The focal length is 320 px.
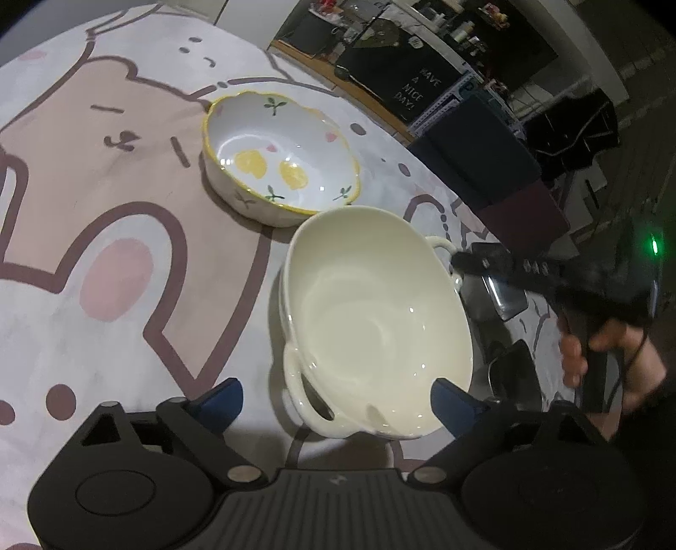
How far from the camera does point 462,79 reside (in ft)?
4.405

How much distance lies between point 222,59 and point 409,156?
0.312m

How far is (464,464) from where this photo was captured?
63mm

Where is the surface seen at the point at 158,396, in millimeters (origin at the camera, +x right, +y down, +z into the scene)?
(-105, 51, 159)

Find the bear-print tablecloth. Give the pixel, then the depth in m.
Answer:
(127, 220), 0.179 m

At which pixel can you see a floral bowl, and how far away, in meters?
(279, 152), 0.275 meters

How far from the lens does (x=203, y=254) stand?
0.207 meters

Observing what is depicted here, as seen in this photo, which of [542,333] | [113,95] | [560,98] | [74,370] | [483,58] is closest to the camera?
[74,370]

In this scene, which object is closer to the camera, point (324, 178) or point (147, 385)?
point (147, 385)

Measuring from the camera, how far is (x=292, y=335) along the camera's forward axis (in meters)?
0.169

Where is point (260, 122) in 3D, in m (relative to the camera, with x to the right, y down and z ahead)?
(-0.075, -0.182, 0.263)

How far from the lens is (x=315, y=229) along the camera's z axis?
21.4 centimetres

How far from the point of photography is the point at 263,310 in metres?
0.220

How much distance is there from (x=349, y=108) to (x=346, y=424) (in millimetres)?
433

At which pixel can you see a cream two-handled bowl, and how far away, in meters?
(376,313), 0.282 meters

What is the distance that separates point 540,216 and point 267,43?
2.026 m

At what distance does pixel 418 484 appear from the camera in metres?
0.056

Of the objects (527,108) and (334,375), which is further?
(527,108)

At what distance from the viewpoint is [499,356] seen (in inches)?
11.96

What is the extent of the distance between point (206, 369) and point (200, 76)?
0.321 meters
